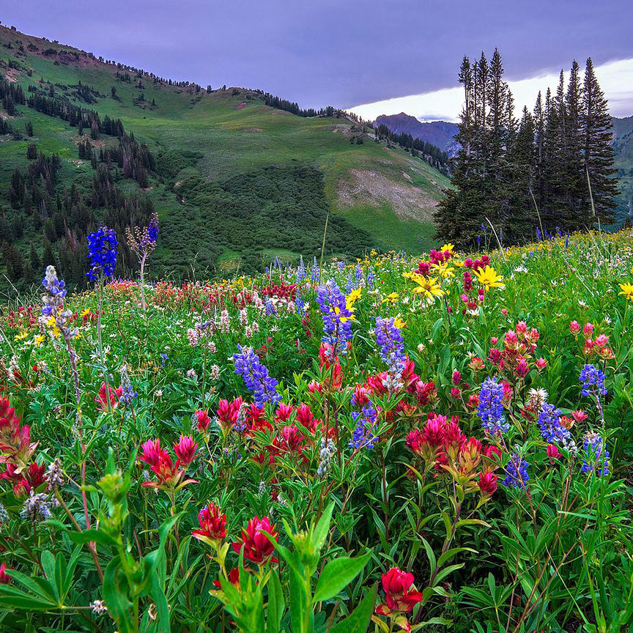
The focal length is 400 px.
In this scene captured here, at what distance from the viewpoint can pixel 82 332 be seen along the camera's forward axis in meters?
4.78

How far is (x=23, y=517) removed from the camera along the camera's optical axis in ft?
4.26

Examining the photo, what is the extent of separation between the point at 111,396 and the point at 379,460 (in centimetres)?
165

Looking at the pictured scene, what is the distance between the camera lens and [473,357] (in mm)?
2645

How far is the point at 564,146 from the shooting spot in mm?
51281

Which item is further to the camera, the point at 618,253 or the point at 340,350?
the point at 618,253

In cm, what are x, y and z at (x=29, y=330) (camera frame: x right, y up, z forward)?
(-435, -22, 610)

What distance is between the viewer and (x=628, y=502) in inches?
78.9

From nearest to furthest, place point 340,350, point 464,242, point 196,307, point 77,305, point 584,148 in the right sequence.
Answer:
point 340,350, point 196,307, point 77,305, point 464,242, point 584,148

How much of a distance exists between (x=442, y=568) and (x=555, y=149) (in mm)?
63430

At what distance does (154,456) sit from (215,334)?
9.81ft

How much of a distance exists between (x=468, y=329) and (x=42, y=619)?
2972mm

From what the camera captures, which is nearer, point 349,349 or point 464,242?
point 349,349

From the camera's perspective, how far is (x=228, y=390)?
3.41 meters

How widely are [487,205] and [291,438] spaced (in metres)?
41.1

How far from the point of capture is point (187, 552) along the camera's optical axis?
1287 millimetres

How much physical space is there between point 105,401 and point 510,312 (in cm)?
326

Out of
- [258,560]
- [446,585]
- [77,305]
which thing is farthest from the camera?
[77,305]

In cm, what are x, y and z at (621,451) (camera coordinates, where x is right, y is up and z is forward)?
(168, -74, 221)

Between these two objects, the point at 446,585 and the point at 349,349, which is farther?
the point at 349,349

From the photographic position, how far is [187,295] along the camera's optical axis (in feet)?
26.3

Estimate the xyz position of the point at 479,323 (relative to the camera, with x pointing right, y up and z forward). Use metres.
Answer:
(1.35, -0.06, 3.34)

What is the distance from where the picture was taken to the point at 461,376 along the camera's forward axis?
263 cm
